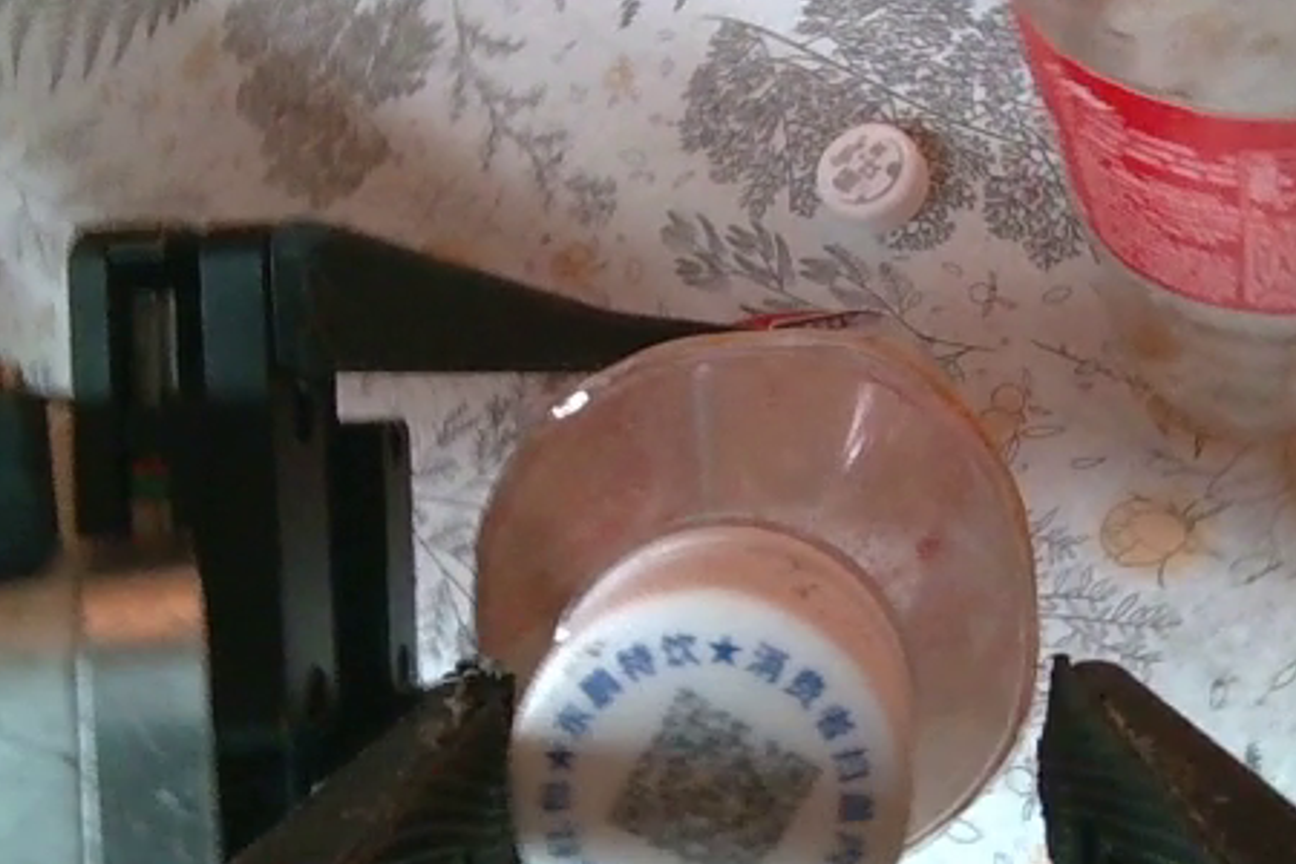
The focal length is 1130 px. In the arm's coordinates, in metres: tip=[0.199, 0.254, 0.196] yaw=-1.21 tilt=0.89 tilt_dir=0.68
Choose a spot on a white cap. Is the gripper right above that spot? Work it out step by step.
White cap: pixel (712, 732)
Where the gripper would land: (782, 723)
Error right in the picture: about 0.001 m
Error up in the picture: about -0.001 m
Picture right, in the arm's axes = (cos(yaw), sin(yaw)) = (cos(-1.21), sin(-1.21)) = (0.353, -0.936)
Picture up, in the arm's axes = (-sin(yaw), cos(yaw)) = (0.936, 0.353)
Move = error right * picture right + error up * picture up = 0.001 * (0.353, -0.936) + (-0.001) * (0.936, 0.353) = (-0.001, -0.001) m
New position = tip + move = (0.199, 0.254) + (-0.001, -0.001) = (0.198, 0.253) m
Distance to move = sqrt((-0.001)^2 + (-0.001)^2) = 0.001 m
Lined up (within 0.02 m)? 0.001 < 0.02, so yes
